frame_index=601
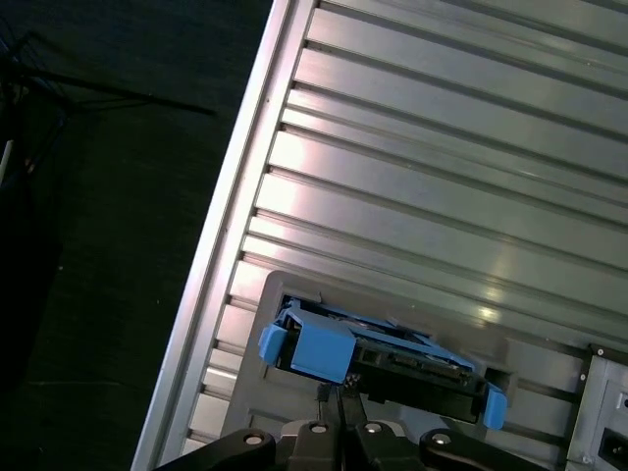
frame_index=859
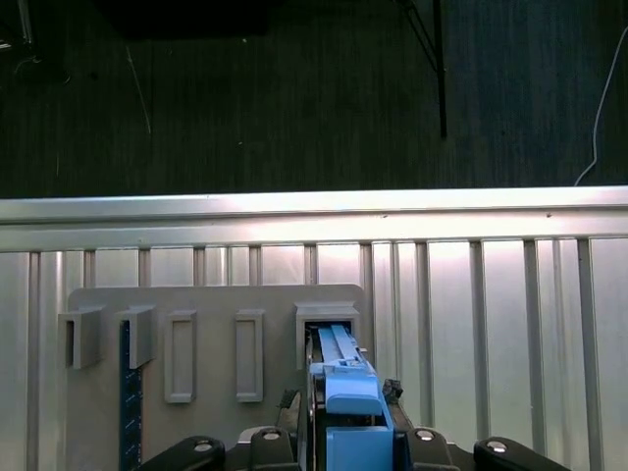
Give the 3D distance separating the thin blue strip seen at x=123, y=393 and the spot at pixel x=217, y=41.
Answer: 110.3 cm.
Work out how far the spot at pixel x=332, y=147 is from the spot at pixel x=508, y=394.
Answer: 90.1 cm.
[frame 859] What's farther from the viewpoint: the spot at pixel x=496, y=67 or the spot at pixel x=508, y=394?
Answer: The spot at pixel x=496, y=67.
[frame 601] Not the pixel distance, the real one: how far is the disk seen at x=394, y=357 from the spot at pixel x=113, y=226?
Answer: 113.9 cm.
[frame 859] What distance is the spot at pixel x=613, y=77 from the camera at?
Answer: 113.3 cm.
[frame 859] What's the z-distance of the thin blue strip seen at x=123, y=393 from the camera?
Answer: 24.1 cm.
